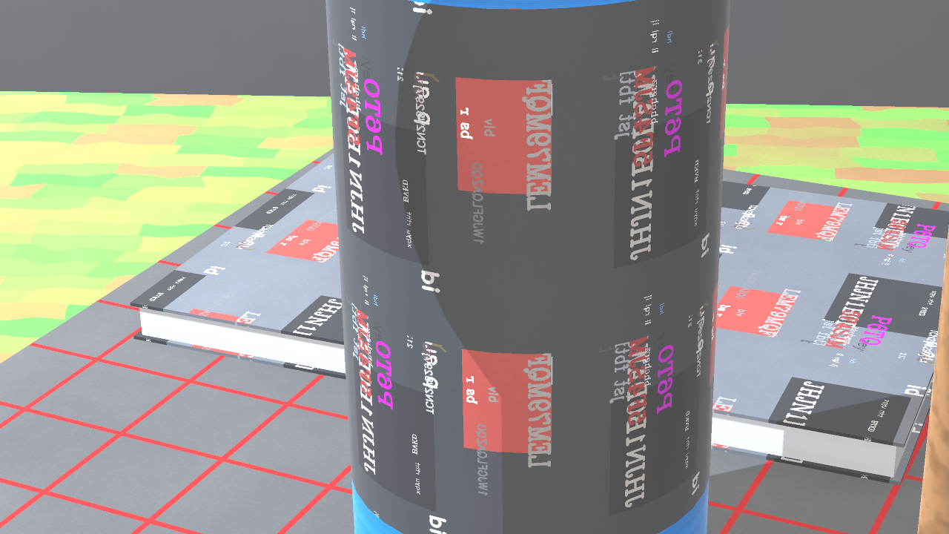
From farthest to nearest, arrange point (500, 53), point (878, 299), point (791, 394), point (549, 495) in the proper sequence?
point (878, 299), point (791, 394), point (549, 495), point (500, 53)

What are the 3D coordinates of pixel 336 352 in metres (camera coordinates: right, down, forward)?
(-0.038, 0.024, 0.497)

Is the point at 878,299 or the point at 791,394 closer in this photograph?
the point at 791,394

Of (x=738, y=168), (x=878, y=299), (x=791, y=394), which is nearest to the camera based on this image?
(x=791, y=394)

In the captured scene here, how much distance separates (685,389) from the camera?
0.345m

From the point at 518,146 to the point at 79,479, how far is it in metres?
0.194

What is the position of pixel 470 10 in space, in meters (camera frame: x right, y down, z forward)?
(-0.001, -0.043, 0.300)

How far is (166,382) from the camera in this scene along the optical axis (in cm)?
49.8

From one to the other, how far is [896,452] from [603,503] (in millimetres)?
128

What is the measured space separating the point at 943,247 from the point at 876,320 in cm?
5.8

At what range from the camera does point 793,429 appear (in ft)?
1.475

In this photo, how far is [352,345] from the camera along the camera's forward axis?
0.352 m

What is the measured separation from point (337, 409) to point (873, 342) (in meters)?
0.147

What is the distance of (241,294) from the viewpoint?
0.522 meters

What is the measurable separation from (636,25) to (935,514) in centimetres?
9.6

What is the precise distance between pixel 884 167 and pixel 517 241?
1.159 ft

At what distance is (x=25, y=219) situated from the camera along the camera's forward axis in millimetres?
609

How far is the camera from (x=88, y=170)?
2.131ft

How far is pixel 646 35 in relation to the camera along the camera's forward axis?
0.306 metres

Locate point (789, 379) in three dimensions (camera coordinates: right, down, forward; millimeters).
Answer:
(83, 30, 469)

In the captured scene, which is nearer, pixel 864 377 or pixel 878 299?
pixel 864 377

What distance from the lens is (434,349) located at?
1.084 feet

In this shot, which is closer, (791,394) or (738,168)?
(791,394)
